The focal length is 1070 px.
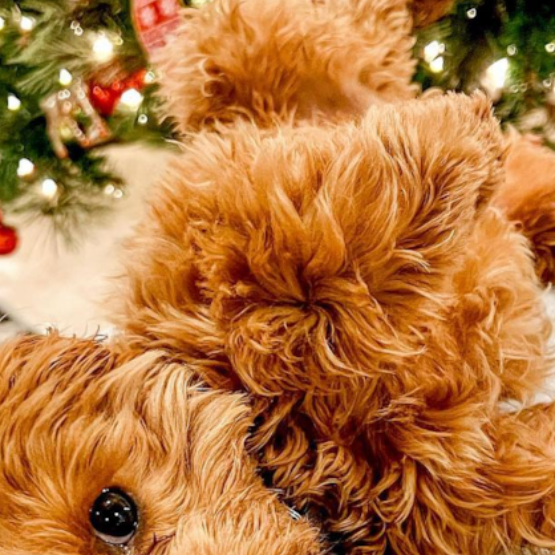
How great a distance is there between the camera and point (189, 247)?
0.89 meters

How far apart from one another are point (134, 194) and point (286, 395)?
2.17 meters

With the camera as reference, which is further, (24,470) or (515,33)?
(515,33)

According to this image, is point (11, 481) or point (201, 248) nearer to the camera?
point (11, 481)

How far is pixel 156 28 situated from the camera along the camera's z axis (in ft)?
4.62

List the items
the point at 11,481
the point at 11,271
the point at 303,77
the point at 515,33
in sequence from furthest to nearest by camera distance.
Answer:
the point at 11,271, the point at 515,33, the point at 303,77, the point at 11,481

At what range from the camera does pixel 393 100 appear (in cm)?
120

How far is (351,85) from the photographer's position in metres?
1.16

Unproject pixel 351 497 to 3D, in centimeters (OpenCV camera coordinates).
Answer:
(6, 18, 86)

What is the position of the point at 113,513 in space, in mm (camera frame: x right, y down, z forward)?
(-116, 167, 746)

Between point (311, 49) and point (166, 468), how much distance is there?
0.52 meters

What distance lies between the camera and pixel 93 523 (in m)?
0.74

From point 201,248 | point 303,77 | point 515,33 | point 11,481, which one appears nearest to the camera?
point 11,481

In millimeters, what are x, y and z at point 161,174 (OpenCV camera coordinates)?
(-109, -95, 1012)

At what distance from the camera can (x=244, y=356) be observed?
0.84 m

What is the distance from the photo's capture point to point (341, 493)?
33.7 inches

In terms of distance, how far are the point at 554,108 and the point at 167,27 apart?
133 centimetres

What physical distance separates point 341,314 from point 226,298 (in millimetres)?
94

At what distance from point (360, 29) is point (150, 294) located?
1.56ft

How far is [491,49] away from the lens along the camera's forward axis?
7.65 feet

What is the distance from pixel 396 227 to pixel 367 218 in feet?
0.08

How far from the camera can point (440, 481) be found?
2.80ft
